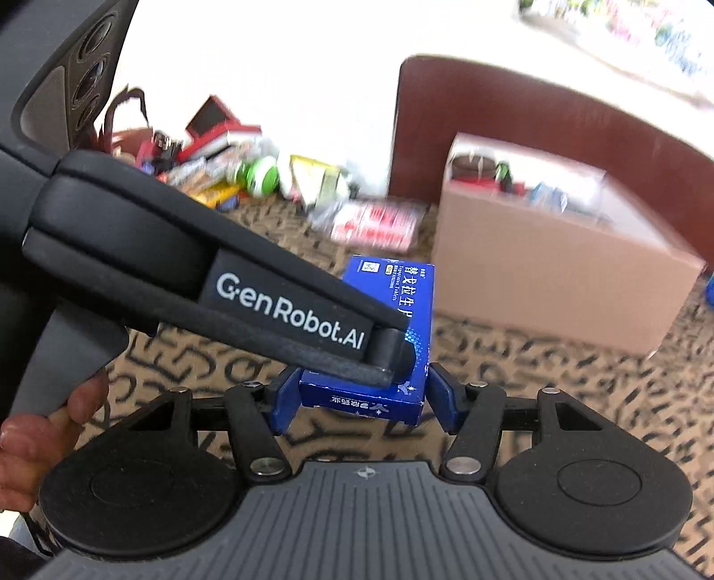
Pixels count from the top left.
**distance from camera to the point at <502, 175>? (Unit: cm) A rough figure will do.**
It's roughly 36 centimetres from the lens.

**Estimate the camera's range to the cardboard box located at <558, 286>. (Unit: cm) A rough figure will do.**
The cardboard box located at <558, 286> sits about 25 centimetres away.

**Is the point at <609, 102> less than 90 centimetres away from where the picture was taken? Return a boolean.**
true

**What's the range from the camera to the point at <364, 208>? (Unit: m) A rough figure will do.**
Looks like 0.40 metres.

